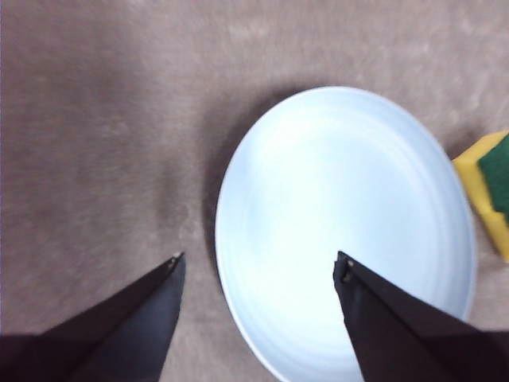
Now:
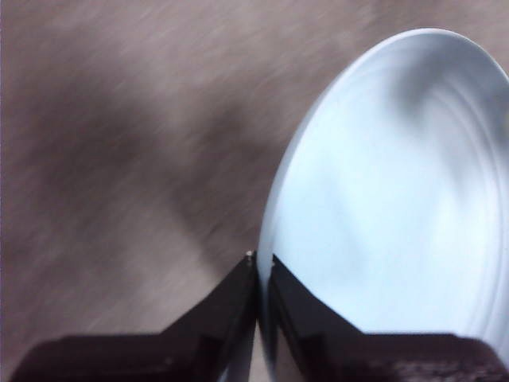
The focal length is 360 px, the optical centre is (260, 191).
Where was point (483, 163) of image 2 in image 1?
out of view
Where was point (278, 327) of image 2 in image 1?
on the gripper
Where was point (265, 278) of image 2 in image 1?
on the gripper
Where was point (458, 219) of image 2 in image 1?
out of view
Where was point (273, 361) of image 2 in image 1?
on the gripper
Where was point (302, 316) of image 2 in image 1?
on the gripper
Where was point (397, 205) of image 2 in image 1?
out of view
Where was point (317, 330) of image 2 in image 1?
on the gripper
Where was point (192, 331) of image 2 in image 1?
on the gripper
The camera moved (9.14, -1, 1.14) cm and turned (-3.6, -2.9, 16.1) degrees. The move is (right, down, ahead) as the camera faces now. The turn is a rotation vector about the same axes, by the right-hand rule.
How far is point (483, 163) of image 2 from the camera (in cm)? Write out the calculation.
Match in image 1: out of view, so can't triangulate
Depth by eye ≈ 21.6 cm
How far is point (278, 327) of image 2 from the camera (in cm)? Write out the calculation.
Match in image 1: it moves with the camera, so can't triangulate
Depth by eye ≈ 9.5 cm
